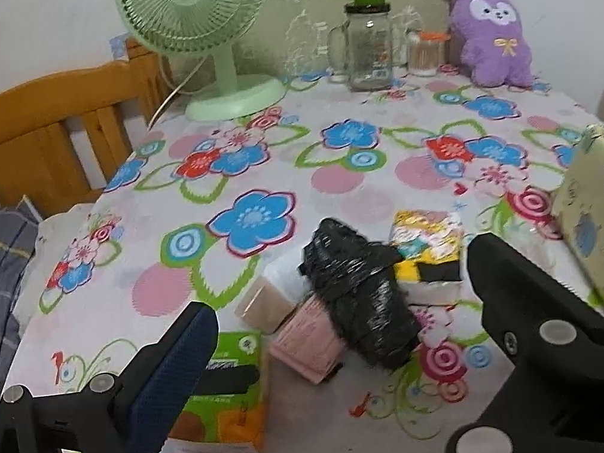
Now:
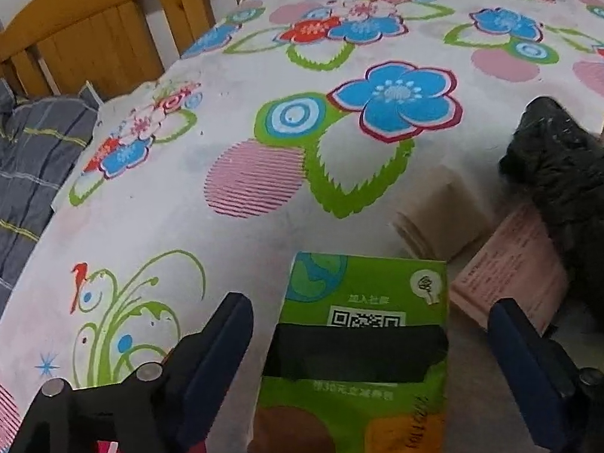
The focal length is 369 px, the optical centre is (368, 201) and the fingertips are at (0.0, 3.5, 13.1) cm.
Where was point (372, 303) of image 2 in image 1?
[220, 356]
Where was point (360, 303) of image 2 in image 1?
[215, 356]
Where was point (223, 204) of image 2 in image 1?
[145, 308]
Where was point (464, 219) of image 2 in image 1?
[275, 305]
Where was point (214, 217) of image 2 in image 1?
[140, 317]
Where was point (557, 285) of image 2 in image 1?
[337, 339]
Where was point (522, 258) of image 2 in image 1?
[315, 324]
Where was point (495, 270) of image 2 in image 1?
[297, 334]
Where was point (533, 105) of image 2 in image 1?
[321, 225]
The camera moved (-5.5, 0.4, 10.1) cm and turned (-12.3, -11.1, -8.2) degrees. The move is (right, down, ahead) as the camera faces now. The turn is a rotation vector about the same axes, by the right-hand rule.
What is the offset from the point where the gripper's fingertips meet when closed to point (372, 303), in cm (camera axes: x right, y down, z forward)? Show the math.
In image 1: (220, 356)
Lens distortion: too large to triangulate
Depth by eye ≈ 11.0 cm
Right of the camera = (x − centre x) × depth ÷ focal length = (372 − 368) × 11.0 ÷ 369 = 0.1 cm
Down from the camera = (y − centre y) × depth ÷ focal length = (303 − 201) × 11.0 ÷ 369 = 3.0 cm
From the fingertips = (right, down, depth) − fingertips = (0.1, 3.0, 11.0) − (0.0, 3.5, 13.1) = (0.1, -0.5, -2.1) cm
If I closed now, would that point be between the fingertips? yes
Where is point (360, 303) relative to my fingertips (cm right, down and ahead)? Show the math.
In image 1: (215, 356)
Lens distortion: too large to triangulate
Depth by eye ≈ 11.1 cm
Right of the camera = (x − centre x) × depth ÷ focal length = (360 − 368) × 11.1 ÷ 369 = -0.2 cm
Down from the camera = (y − centre y) × depth ÷ focal length = (303 − 201) × 11.1 ÷ 369 = 3.1 cm
From the fingertips = (right, down, depth) − fingertips = (-0.2, 3.1, 11.1) − (0.0, 3.5, 13.1) = (-0.2, -0.4, -2.0) cm
If I closed now, would that point be between the fingertips? yes
